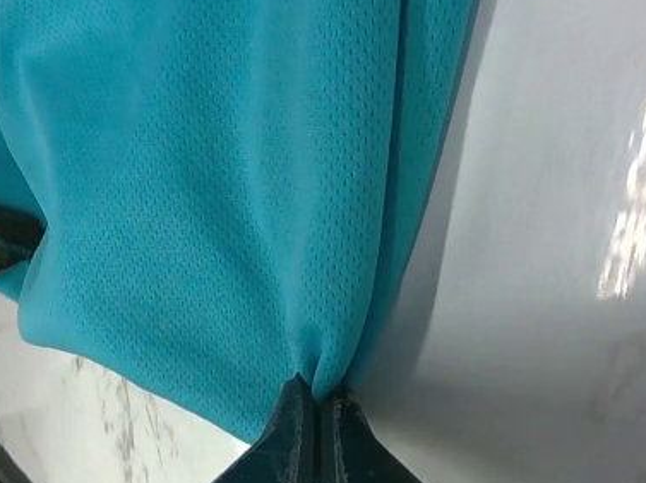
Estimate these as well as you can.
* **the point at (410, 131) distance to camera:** 12.5 centimeters
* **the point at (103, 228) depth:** 17.9 centimeters
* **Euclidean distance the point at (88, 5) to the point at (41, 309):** 8.5 centimeters
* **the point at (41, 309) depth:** 19.6 centimeters
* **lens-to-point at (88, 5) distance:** 18.0 centimeters
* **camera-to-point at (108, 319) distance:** 17.8 centimeters
